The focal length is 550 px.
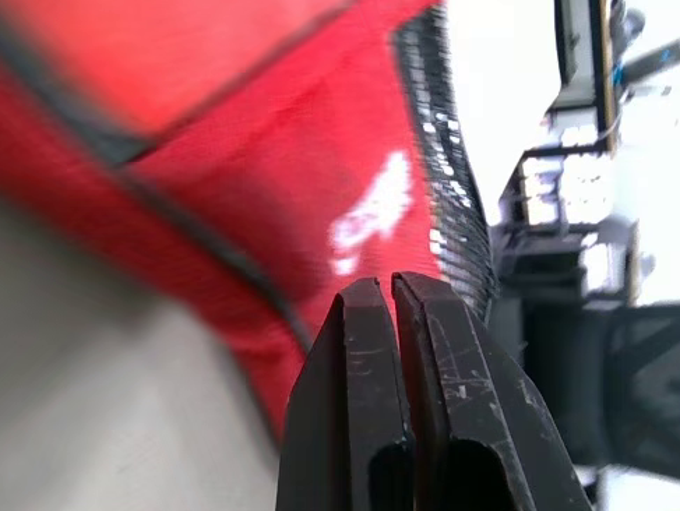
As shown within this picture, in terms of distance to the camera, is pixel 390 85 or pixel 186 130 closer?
pixel 186 130

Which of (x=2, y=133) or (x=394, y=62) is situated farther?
(x=394, y=62)

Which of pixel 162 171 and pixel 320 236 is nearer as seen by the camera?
pixel 162 171

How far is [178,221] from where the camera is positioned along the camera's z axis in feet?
0.307

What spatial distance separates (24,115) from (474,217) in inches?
6.63

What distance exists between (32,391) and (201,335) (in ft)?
0.112

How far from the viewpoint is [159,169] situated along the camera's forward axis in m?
0.089

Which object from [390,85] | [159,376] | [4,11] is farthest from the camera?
[390,85]

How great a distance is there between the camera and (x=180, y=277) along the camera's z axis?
101 millimetres

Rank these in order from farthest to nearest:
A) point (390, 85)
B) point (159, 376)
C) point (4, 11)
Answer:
1. point (390, 85)
2. point (159, 376)
3. point (4, 11)

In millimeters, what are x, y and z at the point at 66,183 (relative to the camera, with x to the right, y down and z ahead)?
(-43, -11, 84)

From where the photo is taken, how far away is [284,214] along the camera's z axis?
11.1cm

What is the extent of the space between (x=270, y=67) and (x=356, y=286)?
0.052 m

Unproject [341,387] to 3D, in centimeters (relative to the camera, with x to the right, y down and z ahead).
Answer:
(0.0, 1.6, 6.8)

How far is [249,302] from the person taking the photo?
108 millimetres

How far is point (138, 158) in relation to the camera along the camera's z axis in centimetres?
8.9

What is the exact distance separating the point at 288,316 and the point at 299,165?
3.1 centimetres

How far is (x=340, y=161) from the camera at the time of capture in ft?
0.415

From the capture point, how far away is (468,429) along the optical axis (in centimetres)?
6.2

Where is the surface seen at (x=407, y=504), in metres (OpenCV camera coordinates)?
(0.007, 0.028, 0.062)

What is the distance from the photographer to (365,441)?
0.059 m
